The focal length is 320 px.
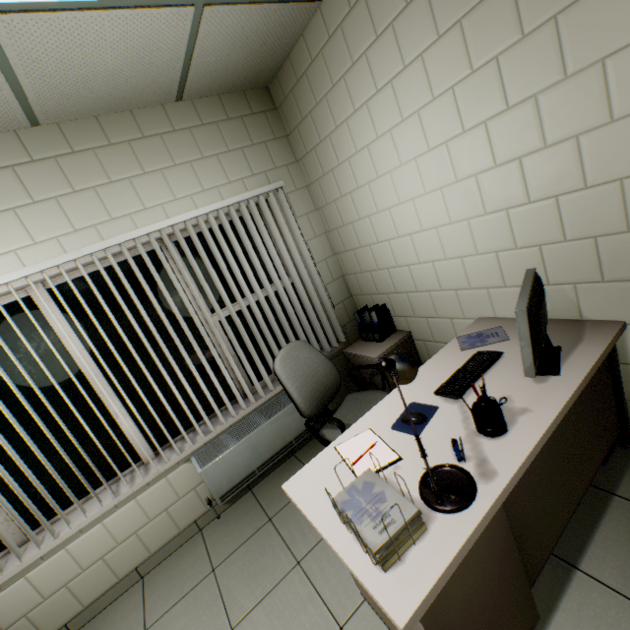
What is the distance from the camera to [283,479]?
2.90 metres

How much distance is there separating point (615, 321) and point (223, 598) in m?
2.91

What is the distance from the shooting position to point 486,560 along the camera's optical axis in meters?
1.17

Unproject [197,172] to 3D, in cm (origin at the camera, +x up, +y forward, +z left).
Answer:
(121, 268, 100)

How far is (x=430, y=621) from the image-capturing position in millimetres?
1016

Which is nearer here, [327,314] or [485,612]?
[485,612]

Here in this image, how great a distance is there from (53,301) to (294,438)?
228 centimetres

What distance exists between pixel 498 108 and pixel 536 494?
75.2 inches

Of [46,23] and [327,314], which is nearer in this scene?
[46,23]

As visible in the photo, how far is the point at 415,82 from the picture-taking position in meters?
1.92

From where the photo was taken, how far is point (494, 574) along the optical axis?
1.19 metres

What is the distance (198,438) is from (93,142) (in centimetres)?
244

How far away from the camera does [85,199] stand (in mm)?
2301

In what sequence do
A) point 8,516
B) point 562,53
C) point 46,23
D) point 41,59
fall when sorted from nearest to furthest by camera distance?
1. point 562,53
2. point 46,23
3. point 41,59
4. point 8,516

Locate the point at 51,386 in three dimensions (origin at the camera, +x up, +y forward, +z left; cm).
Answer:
(-54, 237, 198)

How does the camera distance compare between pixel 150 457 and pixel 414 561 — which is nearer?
pixel 414 561

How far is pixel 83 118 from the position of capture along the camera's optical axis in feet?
7.50

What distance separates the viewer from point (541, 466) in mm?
1437

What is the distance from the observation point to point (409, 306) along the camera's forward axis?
2891 millimetres

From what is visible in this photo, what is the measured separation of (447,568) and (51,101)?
312 cm

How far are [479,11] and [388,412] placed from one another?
2.07 meters

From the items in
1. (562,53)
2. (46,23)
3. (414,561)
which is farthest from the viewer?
(46,23)

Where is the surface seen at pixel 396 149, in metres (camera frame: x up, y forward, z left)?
(1.18, 2.24, -0.58)
